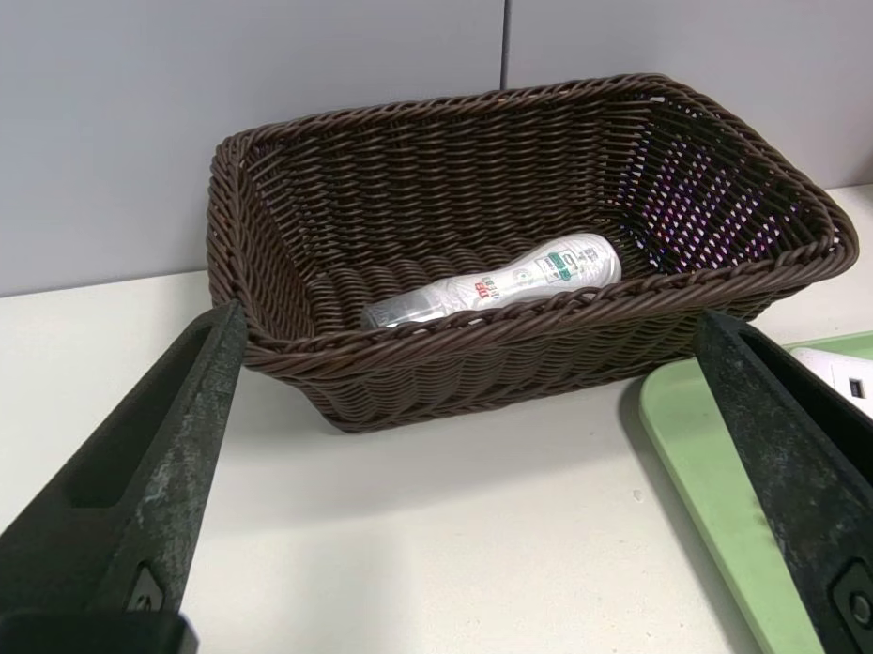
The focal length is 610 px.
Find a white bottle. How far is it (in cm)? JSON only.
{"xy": [497, 281], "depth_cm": 33.5}
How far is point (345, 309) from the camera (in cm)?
38.4
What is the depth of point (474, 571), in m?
0.274
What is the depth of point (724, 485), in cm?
29.3
